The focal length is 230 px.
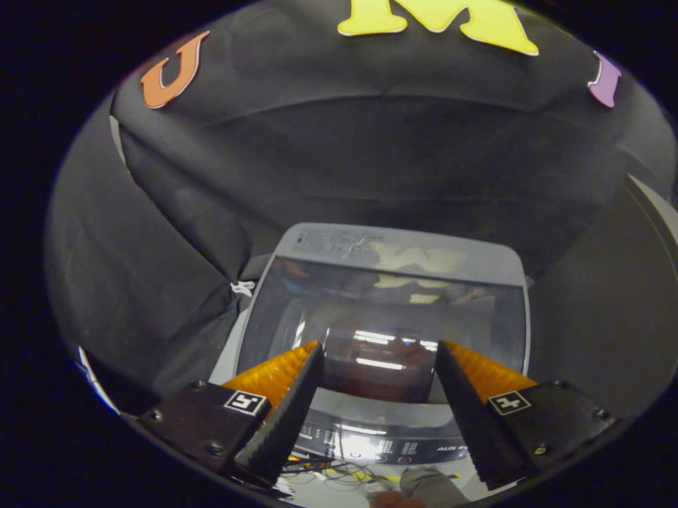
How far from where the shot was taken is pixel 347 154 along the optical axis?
18.71 inches

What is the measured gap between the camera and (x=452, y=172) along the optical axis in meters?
0.450

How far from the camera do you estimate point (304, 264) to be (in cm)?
30.2

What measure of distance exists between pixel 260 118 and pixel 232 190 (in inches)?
12.38

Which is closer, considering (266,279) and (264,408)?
(264,408)

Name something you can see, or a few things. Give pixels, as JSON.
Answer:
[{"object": "control panel", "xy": [377, 440]}, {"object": "lid", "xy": [385, 317]}, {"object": "washer", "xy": [388, 243]}]

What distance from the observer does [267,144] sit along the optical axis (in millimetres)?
480

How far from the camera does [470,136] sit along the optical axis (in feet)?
1.149

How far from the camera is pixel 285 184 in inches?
23.81

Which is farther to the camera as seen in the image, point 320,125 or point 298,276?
point 320,125

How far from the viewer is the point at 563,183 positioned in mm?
339

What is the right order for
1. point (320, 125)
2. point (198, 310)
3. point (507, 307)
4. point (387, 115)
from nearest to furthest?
point (507, 307) < point (387, 115) < point (320, 125) < point (198, 310)

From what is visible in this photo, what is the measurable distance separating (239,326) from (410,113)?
47.70 inches

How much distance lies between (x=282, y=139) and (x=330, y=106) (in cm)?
15.2

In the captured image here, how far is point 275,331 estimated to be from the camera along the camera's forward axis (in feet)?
0.920

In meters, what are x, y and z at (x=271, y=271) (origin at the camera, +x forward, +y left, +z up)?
(0.315, 0.097, -0.027)

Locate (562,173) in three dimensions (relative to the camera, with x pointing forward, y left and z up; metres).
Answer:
(0.316, -0.540, 0.247)

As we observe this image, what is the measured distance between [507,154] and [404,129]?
0.242m
